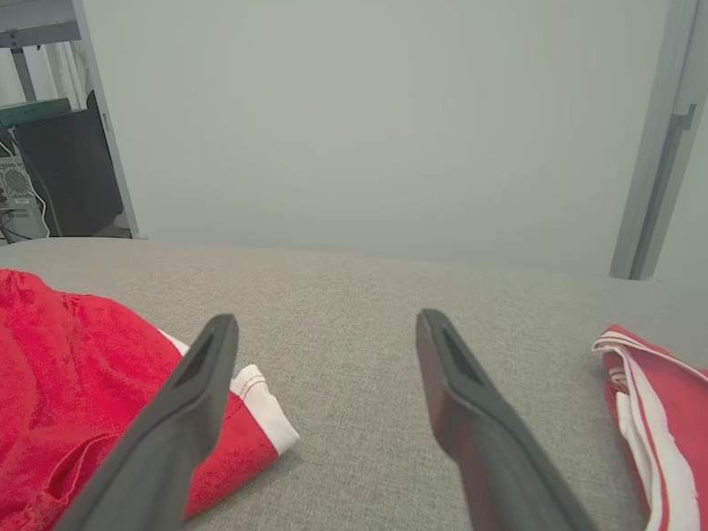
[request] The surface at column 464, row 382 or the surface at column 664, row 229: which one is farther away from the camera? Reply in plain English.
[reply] Between the surface at column 464, row 382 and the surface at column 664, row 229, the greater distance from the camera belongs to the surface at column 664, row 229.
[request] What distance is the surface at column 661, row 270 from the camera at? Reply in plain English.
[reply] The surface at column 661, row 270 lies at roughly 743 millimetres from the camera.
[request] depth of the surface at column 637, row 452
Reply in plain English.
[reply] The image puts the surface at column 637, row 452 at a depth of 229 millimetres.
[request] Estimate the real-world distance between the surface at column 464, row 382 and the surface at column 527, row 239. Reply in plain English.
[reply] Straight-line distance, the surface at column 464, row 382 to the surface at column 527, row 239: 749 millimetres.
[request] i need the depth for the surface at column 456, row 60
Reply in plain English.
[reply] The estimated depth of the surface at column 456, row 60 from the camera is 700 millimetres.
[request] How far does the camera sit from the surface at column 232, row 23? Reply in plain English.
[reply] The distance from the camera to the surface at column 232, row 23 is 764 millimetres.
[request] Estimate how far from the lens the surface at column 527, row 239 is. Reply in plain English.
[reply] The estimated depth of the surface at column 527, row 239 from the camera is 780 millimetres.
